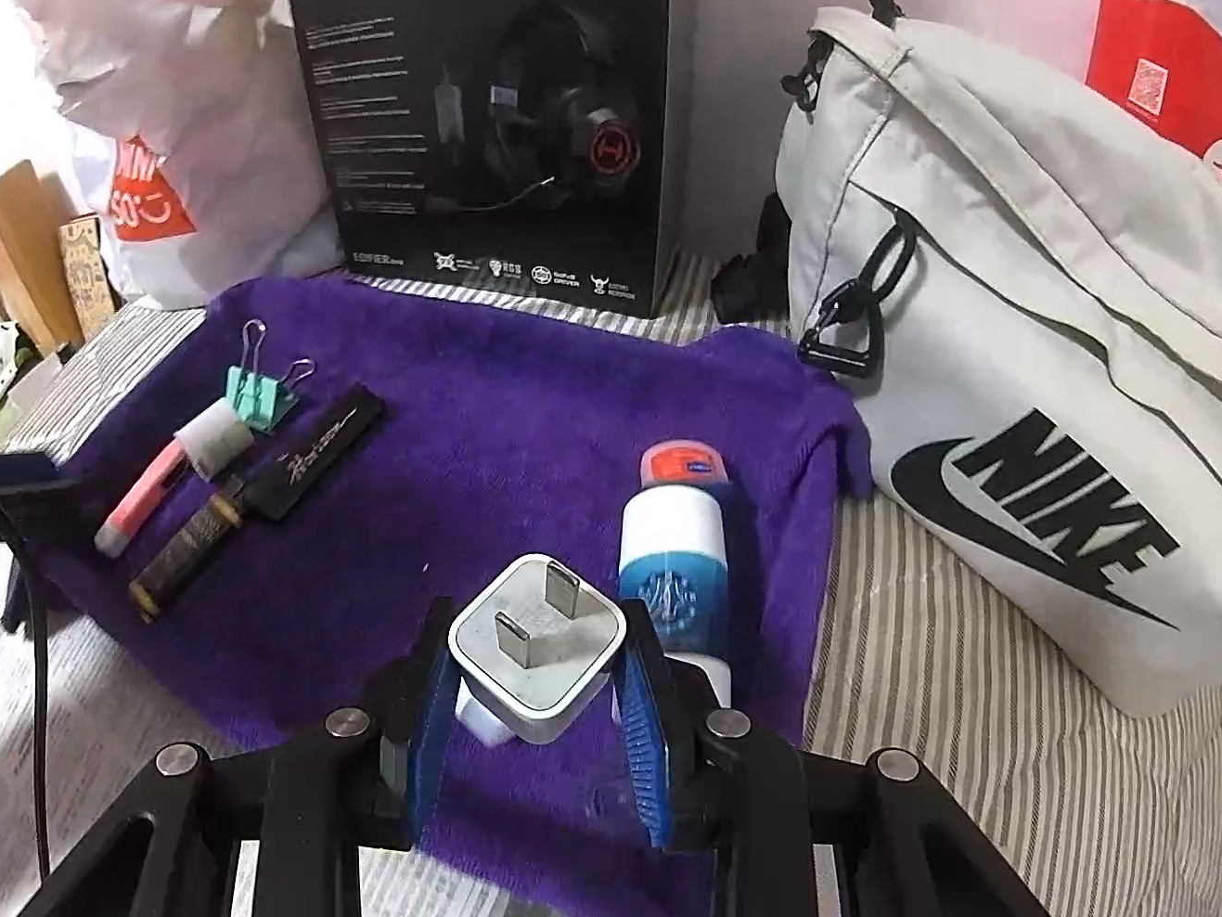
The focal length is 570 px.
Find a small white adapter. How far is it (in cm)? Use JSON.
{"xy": [533, 643], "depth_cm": 10.3}
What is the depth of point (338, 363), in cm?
29.4
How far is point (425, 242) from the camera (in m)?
0.33
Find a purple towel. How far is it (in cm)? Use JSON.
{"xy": [513, 434], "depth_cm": 25.4}
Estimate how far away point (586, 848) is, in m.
0.14
